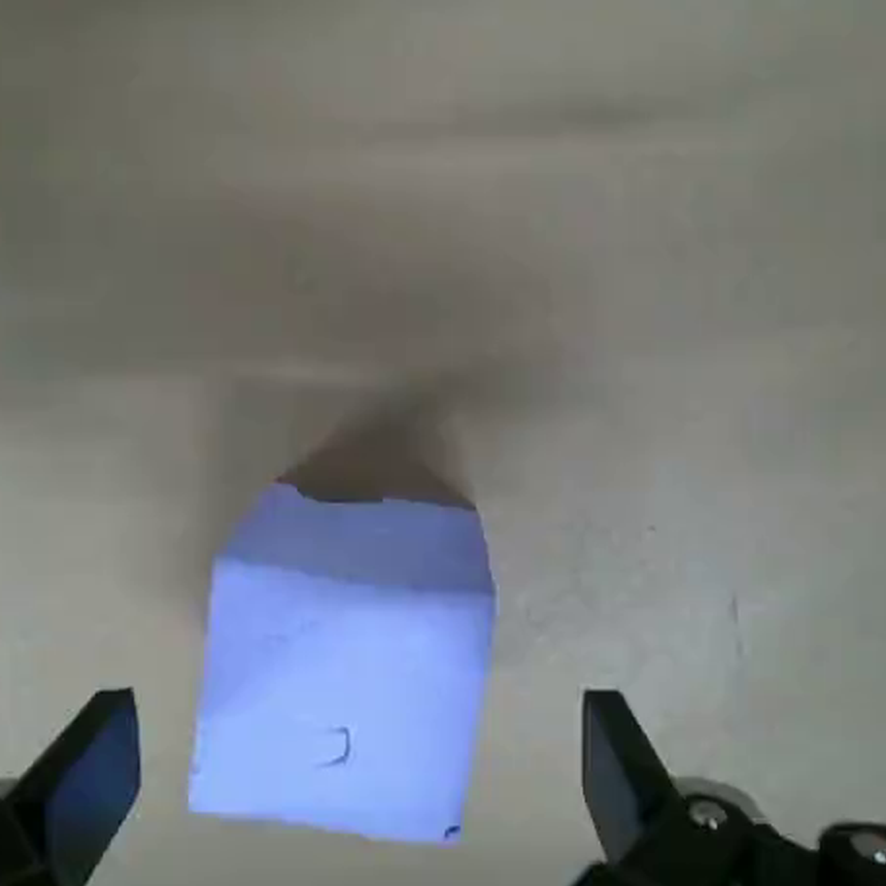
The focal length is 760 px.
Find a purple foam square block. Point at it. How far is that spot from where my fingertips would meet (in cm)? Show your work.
Where the fingertips would meet: at (367, 696), depth: about 15.6 cm
Purple foam square block: at (352, 614), depth: about 14.5 cm
Forward = object depth - fingertip depth = 14.5 - 15.6 = -1.1 cm
Right of the fingertips: about -0.2 cm
Down from the fingertips: about -2.0 cm
Straight-line distance = sqrt(forward^2 + right^2 + down^2) = sqrt((-1.1)^2 + (-0.2)^2 + (-2.0)^2) = 2.3 cm
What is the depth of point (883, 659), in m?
0.216
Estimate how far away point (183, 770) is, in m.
0.224
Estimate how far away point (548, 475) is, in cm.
20.6
